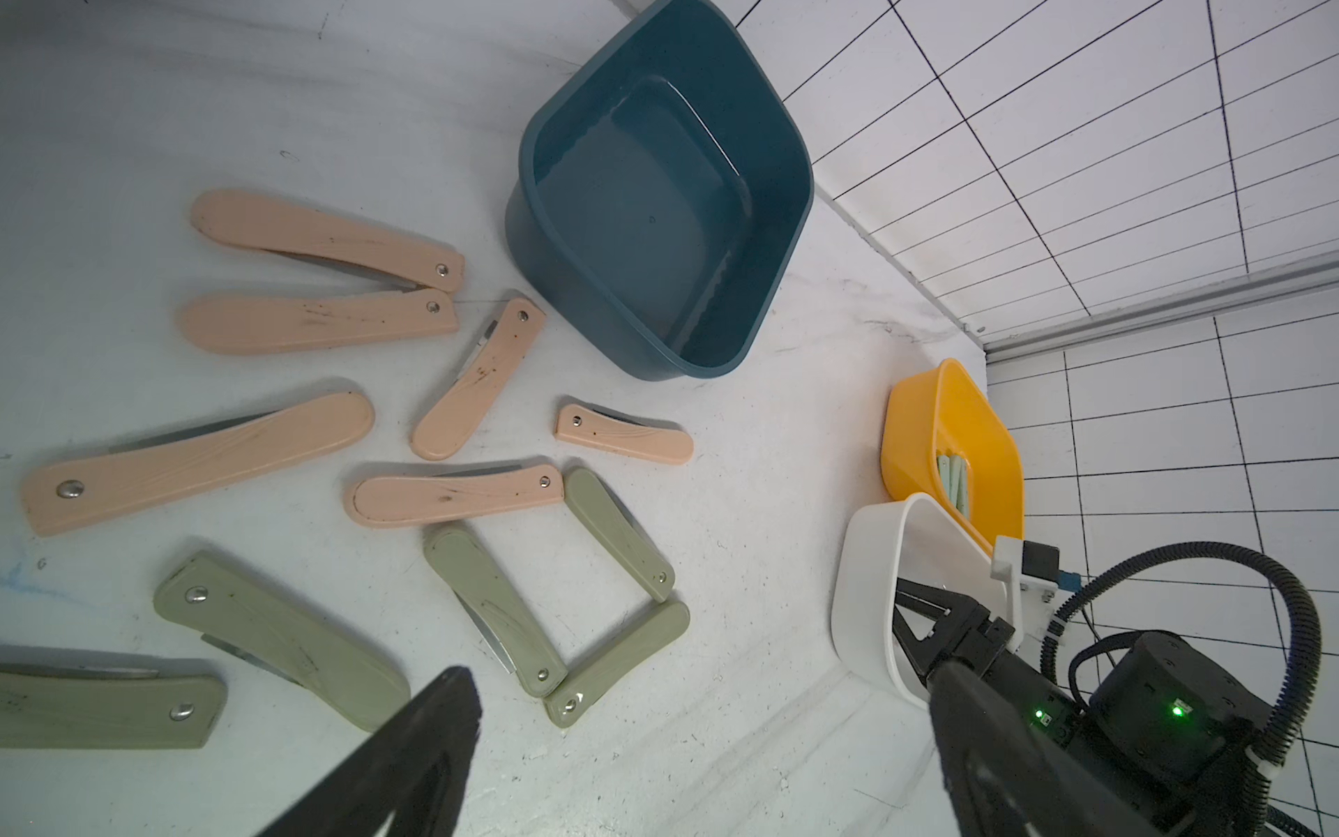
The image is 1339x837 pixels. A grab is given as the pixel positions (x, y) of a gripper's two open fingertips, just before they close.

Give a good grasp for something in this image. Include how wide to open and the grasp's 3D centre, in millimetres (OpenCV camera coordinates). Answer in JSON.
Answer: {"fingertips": [[556, 554], [637, 490]], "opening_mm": 64, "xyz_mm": [-57, 56, 286]}

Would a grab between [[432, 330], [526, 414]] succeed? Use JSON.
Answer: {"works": false, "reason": "blocked"}

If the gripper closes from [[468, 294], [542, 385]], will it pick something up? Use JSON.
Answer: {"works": false, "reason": "blocked"}

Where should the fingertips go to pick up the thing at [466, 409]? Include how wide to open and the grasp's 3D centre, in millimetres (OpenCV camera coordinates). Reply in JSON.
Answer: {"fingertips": [[441, 353], [506, 416]], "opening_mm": 44, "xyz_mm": [-116, -17, 250]}

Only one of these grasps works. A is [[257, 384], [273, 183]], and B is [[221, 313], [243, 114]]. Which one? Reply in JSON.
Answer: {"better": "A", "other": "finger_hits_object"}

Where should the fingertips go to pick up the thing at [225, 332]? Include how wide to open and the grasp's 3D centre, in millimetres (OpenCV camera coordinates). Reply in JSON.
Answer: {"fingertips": [[340, 380], [349, 204]], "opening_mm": 81, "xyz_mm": [-163, -57, 219]}

